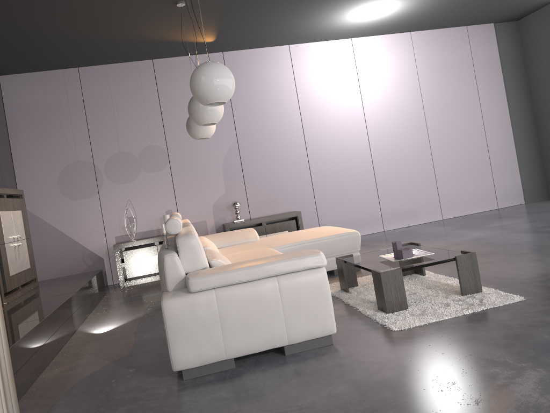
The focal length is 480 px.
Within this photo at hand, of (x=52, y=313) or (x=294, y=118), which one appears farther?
(x=294, y=118)

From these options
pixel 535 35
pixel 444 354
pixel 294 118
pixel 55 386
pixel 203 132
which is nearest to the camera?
pixel 444 354

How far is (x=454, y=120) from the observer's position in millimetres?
7589

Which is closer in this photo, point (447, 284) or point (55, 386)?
point (55, 386)

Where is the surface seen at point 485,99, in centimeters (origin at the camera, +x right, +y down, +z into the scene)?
(342, -135, 771)

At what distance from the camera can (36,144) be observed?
635 cm

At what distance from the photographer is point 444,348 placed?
2389 mm

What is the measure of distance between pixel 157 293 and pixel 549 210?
5304 millimetres

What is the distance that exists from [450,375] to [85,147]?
5688 mm

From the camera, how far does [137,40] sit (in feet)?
19.2

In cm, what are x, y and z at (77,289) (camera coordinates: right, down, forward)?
(-188, 100, 451)

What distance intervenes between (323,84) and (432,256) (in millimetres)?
4335

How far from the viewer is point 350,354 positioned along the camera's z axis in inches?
99.3

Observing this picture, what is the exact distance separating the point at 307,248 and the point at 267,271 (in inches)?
76.7

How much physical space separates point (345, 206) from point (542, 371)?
5.21 meters

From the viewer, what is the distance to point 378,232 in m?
7.26

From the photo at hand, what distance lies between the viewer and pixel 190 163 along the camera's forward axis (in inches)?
266

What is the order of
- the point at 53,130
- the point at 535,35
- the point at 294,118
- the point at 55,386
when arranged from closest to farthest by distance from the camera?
the point at 55,386 < the point at 53,130 < the point at 294,118 < the point at 535,35

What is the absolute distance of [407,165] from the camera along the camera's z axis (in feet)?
24.3

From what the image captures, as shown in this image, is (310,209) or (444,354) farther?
(310,209)

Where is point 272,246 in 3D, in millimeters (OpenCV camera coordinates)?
(-23, 596, 4500)

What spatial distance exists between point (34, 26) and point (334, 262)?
3912 millimetres

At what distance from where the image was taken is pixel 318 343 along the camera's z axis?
2.69 metres
